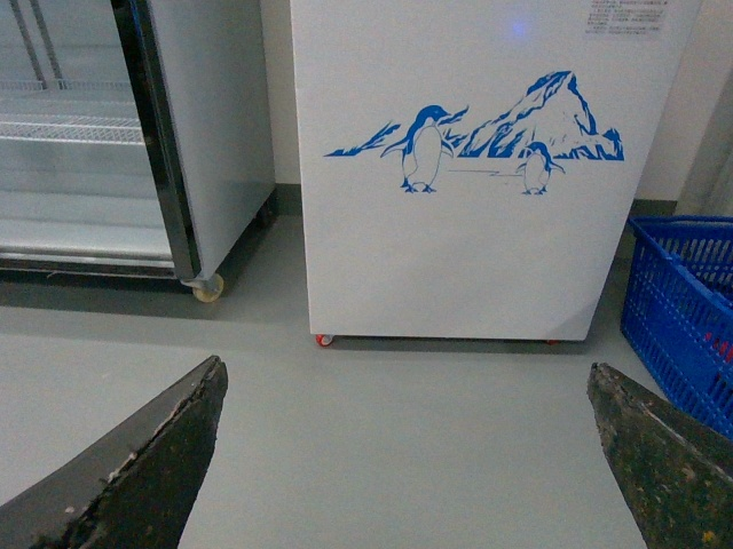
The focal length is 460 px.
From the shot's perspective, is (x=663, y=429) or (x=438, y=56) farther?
(x=438, y=56)

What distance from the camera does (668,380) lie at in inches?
28.87

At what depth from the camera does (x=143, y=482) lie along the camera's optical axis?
70 millimetres

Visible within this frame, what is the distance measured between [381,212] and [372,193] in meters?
0.031

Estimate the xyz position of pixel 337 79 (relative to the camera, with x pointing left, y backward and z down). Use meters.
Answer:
(0.036, -0.573, -0.254)

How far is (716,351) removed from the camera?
2.062ft

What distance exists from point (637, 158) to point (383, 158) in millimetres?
342

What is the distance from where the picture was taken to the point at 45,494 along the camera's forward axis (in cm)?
6.2

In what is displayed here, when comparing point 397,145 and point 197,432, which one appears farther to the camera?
point 397,145

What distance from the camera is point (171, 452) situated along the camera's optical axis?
0.252 feet

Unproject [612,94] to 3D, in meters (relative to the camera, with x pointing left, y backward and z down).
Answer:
(-0.309, -0.569, -0.235)

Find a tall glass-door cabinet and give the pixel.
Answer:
(103, 138)

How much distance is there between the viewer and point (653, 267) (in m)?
0.761

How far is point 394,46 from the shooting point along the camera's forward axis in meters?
0.552

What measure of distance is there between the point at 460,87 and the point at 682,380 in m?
0.561

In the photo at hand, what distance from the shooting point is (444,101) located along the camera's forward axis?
581mm

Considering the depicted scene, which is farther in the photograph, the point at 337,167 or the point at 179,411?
the point at 337,167
